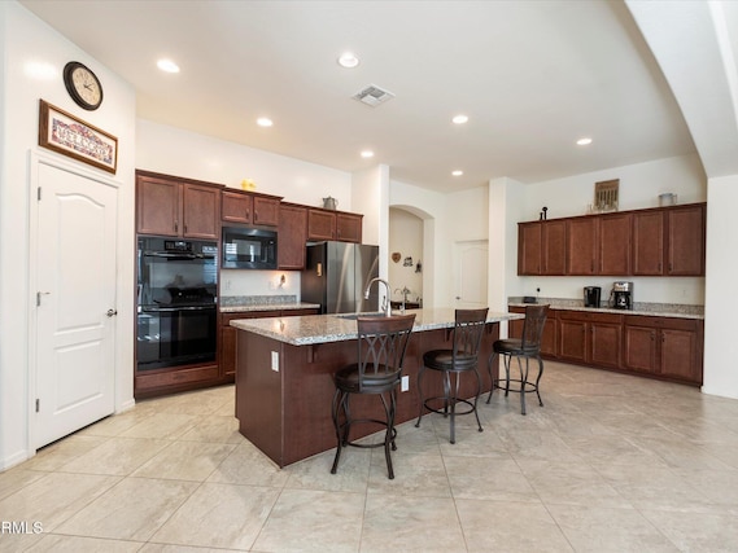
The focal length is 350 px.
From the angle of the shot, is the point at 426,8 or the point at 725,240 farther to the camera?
the point at 725,240

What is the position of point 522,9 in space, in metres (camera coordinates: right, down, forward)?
(0.97, -1.70, 2.25)

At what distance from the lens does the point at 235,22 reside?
2386 millimetres

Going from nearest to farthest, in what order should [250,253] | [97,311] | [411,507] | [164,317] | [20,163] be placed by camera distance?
[411,507], [20,163], [97,311], [164,317], [250,253]

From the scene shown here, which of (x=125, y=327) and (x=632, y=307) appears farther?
(x=632, y=307)

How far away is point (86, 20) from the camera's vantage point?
240cm

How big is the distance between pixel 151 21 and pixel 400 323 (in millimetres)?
2669

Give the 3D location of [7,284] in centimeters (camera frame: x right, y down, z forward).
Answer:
(-234, 5, 223)

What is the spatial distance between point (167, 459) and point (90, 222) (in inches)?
78.0

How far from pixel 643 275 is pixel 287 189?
5.16 m

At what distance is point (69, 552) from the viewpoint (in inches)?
62.3

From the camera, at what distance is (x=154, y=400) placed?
3550 millimetres

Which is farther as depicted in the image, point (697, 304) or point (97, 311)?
point (697, 304)

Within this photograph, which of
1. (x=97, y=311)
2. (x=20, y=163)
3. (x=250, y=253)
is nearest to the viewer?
(x=20, y=163)

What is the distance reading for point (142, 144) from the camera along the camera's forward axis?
3950 mm

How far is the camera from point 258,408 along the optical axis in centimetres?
258

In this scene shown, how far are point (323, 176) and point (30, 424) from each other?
4.42 m

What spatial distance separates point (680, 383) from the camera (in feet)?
14.6

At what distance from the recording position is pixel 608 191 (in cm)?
543

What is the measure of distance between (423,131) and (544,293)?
12.4ft

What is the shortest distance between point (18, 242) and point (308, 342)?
208cm

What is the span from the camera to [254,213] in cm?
440

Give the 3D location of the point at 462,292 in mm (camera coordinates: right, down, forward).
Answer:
(1867, 311, 7074)
